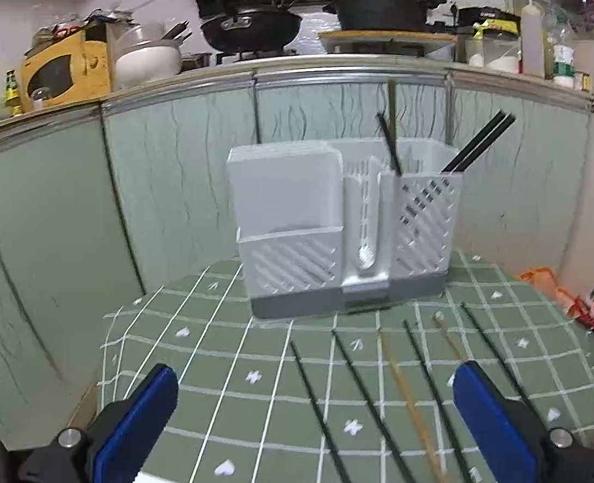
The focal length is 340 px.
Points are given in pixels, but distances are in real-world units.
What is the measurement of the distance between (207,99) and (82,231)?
1.518ft

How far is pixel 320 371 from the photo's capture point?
0.989ft

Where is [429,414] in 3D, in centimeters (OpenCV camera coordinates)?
(11.3, 14.6, 24.1)

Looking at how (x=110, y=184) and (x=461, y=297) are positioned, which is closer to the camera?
(x=461, y=297)

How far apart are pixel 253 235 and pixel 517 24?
1.09m

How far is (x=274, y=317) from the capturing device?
0.37 metres

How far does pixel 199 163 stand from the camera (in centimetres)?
82.1

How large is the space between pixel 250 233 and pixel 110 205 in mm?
735

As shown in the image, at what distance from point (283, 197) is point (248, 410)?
0.20 metres

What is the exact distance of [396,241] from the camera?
1.133 ft

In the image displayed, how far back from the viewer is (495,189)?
73.2cm

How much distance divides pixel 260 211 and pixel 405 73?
1.837ft

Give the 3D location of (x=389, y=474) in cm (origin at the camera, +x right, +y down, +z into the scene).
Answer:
(6.8, 17.2, 19.8)

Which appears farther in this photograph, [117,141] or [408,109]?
[117,141]

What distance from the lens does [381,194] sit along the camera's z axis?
1.050 feet

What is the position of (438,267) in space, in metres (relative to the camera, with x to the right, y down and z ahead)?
(0.167, 0.029, 0.371)

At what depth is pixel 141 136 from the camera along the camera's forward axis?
803mm

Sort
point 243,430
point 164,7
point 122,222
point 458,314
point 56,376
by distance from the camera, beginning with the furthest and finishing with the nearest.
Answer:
1. point 164,7
2. point 122,222
3. point 56,376
4. point 458,314
5. point 243,430

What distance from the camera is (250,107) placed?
0.75 metres

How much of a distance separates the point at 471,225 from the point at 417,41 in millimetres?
567

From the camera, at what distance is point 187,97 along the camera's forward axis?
74.8 centimetres

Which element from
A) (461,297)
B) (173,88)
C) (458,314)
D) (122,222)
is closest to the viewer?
(458,314)

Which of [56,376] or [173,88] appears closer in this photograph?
[56,376]
